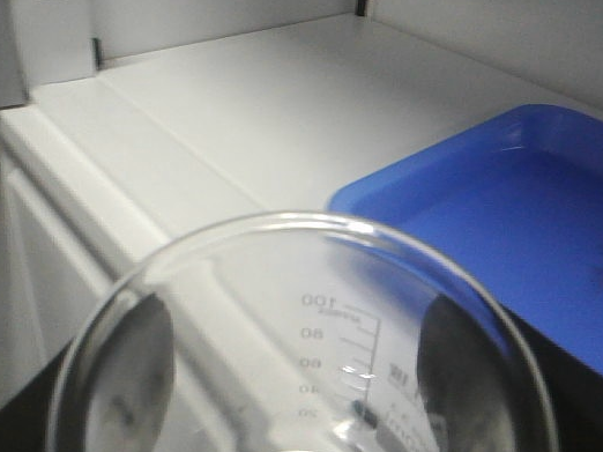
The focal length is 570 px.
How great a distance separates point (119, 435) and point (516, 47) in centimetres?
58.1

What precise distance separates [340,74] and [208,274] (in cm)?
46.7

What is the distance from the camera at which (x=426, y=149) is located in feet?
1.233

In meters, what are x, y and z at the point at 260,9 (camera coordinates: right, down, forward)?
(-0.044, -0.234, 0.605)

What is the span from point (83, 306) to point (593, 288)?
340mm

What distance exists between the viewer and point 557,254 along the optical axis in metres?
0.353

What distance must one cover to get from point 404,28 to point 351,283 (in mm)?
607

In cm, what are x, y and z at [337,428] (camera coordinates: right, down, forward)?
(0.8, 4.5, 13.0)

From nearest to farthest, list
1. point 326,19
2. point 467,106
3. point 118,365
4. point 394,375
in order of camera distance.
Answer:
1. point 118,365
2. point 394,375
3. point 467,106
4. point 326,19

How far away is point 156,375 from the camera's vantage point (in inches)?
4.23

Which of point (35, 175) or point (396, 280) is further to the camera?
point (35, 175)

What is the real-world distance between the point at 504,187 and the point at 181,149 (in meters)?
0.232

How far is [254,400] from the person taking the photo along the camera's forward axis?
0.689 ft

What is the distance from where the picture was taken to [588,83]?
53.7 cm

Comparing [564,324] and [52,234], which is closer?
[564,324]

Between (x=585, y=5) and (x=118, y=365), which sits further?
(x=585, y=5)

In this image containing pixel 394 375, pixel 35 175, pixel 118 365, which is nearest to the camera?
pixel 118 365

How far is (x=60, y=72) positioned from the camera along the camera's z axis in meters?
0.464

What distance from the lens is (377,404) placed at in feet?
0.412

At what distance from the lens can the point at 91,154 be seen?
0.398 m

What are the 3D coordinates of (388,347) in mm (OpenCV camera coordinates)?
(18, 25, 121)

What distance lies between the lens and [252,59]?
1.817ft

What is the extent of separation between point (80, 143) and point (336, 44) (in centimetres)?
31.6
